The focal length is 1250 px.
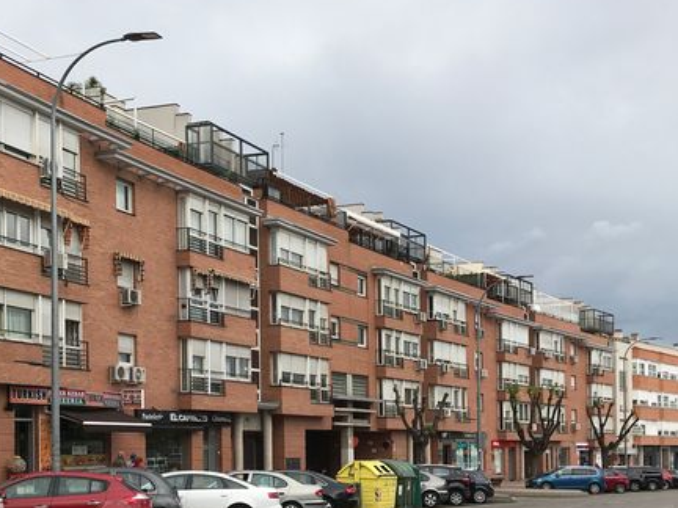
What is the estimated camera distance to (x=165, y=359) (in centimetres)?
4299

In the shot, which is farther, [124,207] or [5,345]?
[124,207]

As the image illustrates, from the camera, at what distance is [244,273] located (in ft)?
162

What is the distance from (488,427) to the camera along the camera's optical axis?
79.5 meters

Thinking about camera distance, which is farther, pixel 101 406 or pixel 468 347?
pixel 468 347

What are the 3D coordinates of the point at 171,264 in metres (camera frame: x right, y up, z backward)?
(-5.96, -0.36, -44.25)

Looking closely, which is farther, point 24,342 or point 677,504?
point 677,504

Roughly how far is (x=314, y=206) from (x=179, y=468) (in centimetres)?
2069

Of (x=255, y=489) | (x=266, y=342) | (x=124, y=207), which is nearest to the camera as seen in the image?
(x=255, y=489)

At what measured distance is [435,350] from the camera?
71.4 meters

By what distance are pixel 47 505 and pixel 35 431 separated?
1322cm

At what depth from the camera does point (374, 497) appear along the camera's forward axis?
36.5 m

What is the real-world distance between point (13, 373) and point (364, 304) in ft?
106

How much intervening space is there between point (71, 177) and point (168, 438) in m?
10.9

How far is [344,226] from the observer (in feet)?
206

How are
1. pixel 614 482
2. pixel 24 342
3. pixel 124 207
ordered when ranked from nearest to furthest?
pixel 24 342 → pixel 124 207 → pixel 614 482

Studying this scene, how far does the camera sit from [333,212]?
6166 centimetres

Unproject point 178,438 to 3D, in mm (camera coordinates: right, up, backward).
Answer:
(-5726, -6573, -44164)

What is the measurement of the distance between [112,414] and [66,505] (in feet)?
54.2

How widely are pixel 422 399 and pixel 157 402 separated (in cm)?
2723

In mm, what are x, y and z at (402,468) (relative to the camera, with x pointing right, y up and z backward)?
(1945, -6594, -38591)

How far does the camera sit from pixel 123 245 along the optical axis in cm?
4067

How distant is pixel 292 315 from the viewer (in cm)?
5378
